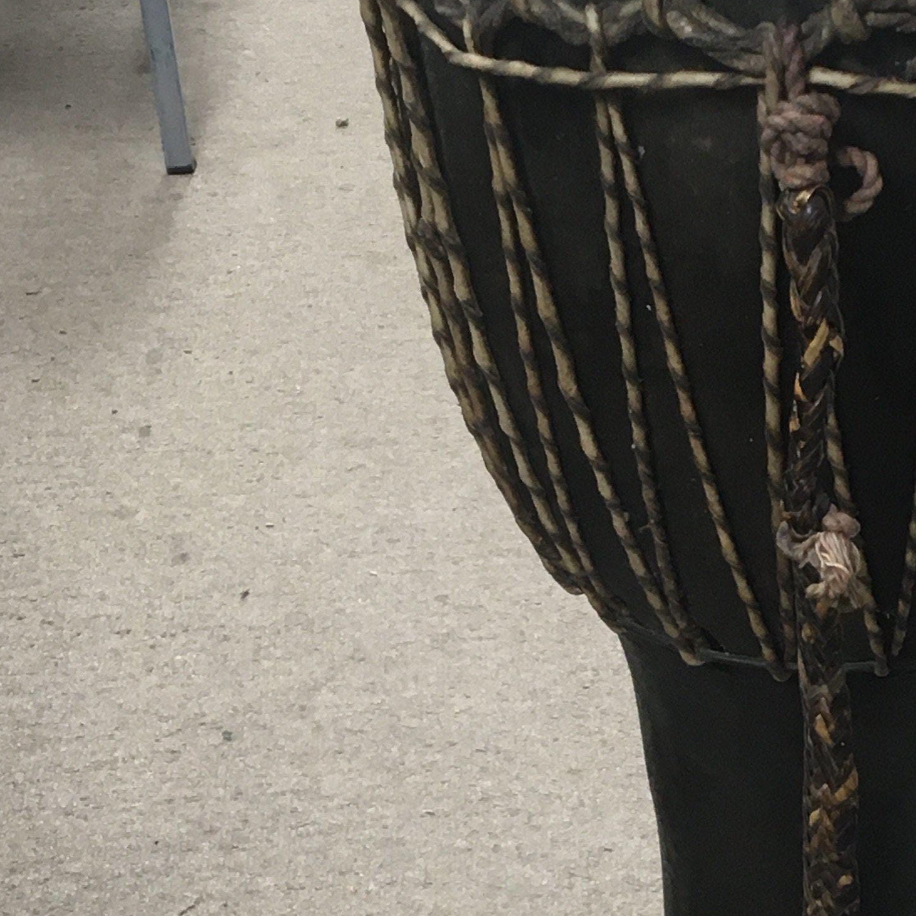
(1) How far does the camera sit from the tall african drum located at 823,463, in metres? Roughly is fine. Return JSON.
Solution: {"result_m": 1.27}
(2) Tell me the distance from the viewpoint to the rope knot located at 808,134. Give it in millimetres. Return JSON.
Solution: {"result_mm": 1185}
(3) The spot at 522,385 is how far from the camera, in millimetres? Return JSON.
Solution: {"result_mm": 1354}
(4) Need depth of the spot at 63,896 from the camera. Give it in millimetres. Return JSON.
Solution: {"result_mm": 2186}
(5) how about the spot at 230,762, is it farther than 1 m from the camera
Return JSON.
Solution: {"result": true}
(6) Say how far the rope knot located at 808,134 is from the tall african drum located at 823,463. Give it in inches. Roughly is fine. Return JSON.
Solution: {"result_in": 5}
